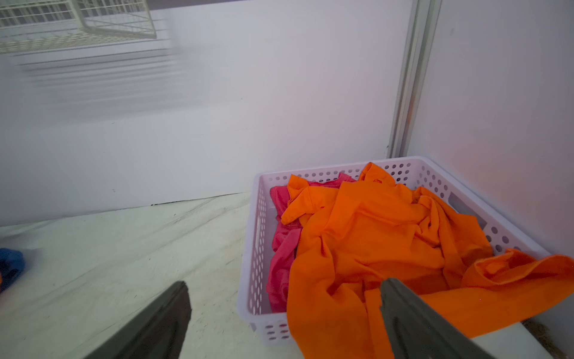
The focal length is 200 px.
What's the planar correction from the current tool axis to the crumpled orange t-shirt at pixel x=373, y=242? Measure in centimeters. You'd move 12 cm to the right and 11 cm down.
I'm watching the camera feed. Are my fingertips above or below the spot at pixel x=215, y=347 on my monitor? In the image, the fingertips are above the spot at pixel x=215, y=347.
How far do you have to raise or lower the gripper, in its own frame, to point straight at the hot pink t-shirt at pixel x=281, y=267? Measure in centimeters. The up/down move of the end effector in its own frame that lines it up with the hot pink t-shirt at pixel x=281, y=267 is 13 cm down.
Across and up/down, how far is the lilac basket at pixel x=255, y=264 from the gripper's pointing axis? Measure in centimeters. To line the gripper up with the lilac basket at pixel x=255, y=264 in its own frame, it should move 4 cm to the left and 13 cm down.
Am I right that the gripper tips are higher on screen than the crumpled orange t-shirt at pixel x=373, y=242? No.
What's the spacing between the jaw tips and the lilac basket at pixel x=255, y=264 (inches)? Around 7 in, I'd say.
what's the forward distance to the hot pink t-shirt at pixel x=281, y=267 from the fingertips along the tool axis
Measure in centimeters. 12 cm or so.
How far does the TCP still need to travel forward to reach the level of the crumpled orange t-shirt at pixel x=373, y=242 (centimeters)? Around 15 cm to go.
